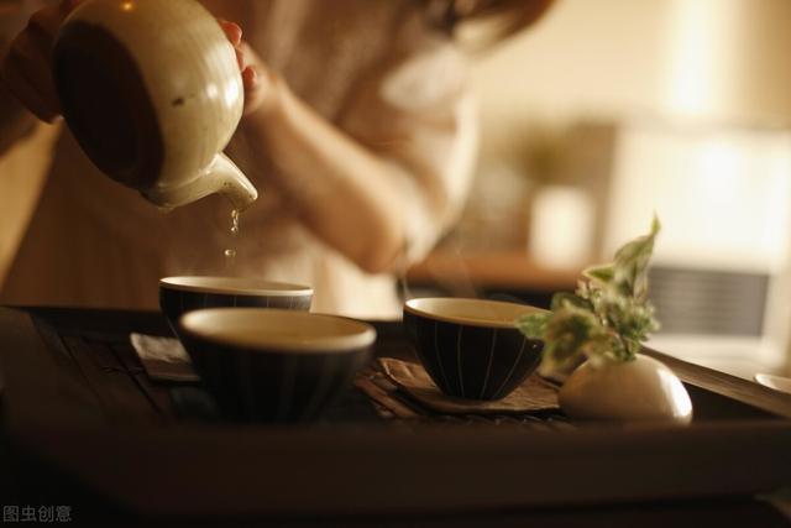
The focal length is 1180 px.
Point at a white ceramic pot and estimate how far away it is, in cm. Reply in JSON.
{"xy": [626, 392], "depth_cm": 56.9}
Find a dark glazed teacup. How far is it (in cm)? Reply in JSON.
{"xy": [273, 360], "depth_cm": 50.6}
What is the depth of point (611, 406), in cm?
56.7
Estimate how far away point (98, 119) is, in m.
0.561
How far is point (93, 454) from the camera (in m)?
0.435
